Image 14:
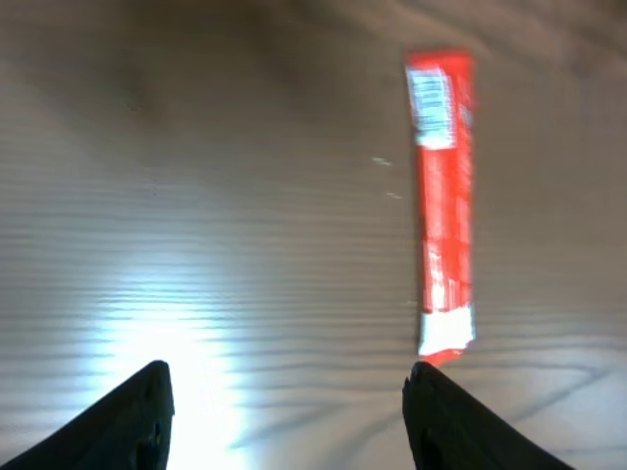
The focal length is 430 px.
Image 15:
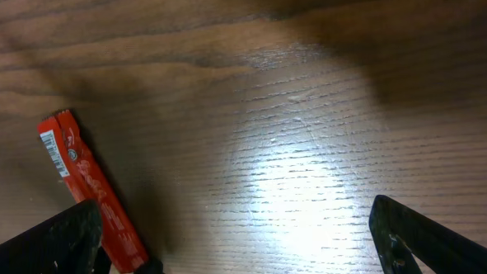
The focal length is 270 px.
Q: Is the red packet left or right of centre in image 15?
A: left
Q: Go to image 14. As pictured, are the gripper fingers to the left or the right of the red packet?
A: left
